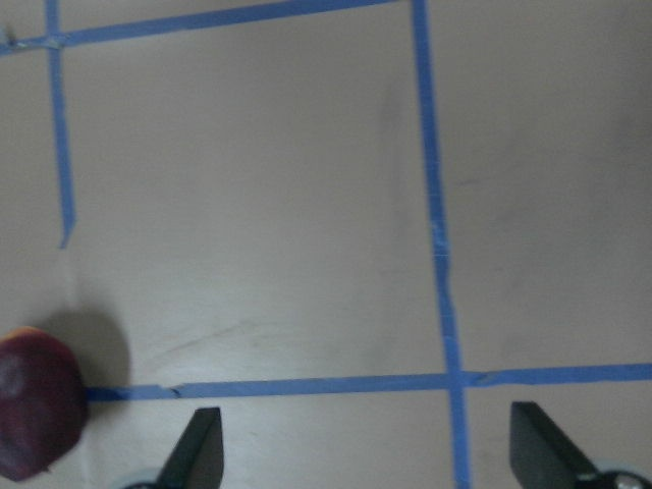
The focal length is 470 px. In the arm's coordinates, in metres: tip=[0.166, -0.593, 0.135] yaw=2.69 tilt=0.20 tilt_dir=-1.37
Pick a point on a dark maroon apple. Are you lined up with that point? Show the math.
Dark maroon apple: pixel (44, 408)
Where the gripper would land: (374, 346)
Offset right in the picture ≈ -0.197 m
Offset up in the picture ≈ -0.030 m
Picture right, in the arm's axes = (cos(yaw), sin(yaw)) = (cos(2.69), sin(2.69)) = (-0.900, 0.436)
Picture up, in the arm's axes = (-sin(yaw), cos(yaw)) = (-0.436, -0.900)
Move = offset right × picture right + offset up × picture up = -0.197 × (-0.900, 0.436) + (-0.030) × (-0.436, -0.900) = (0.190, -0.059) m
Goal = tip + move = (0.166, -0.593) + (0.190, -0.059) = (0.356, -0.652) m
Distance to move = √(0.190² + (-0.059)²) = 0.199 m
Lined up (within 0.02 m)? 0.199 ≥ 0.02, so no
